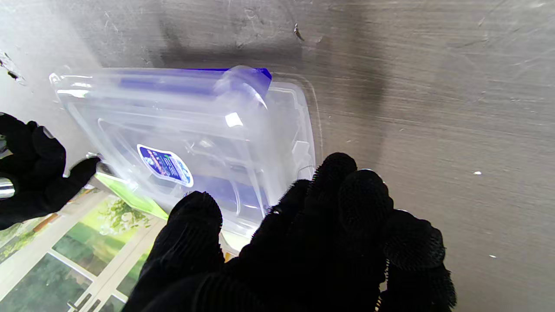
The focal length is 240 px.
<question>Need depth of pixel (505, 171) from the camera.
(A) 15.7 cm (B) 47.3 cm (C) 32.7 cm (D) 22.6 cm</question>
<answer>A</answer>
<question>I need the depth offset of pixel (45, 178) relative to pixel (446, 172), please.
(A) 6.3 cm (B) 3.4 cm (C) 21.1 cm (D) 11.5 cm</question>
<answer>B</answer>
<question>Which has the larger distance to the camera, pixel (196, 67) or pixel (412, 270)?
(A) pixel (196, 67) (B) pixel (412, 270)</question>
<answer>A</answer>
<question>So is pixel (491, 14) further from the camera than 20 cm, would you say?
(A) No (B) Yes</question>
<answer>A</answer>
